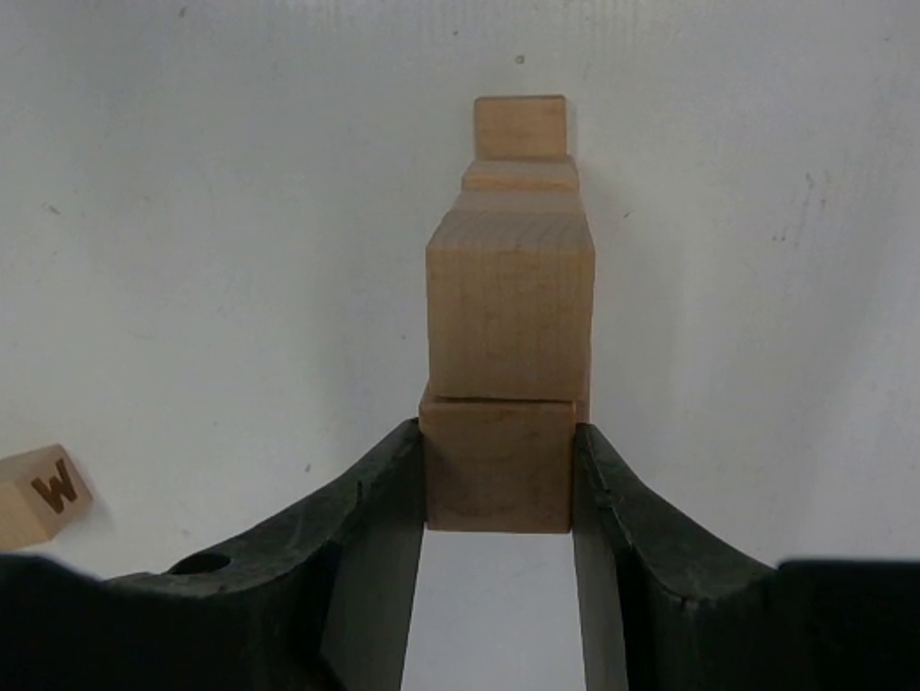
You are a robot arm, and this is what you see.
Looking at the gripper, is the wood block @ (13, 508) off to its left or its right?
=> Left
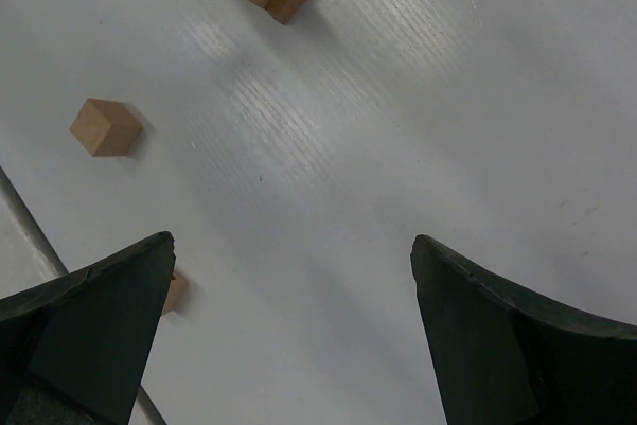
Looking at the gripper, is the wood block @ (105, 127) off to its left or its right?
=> Left
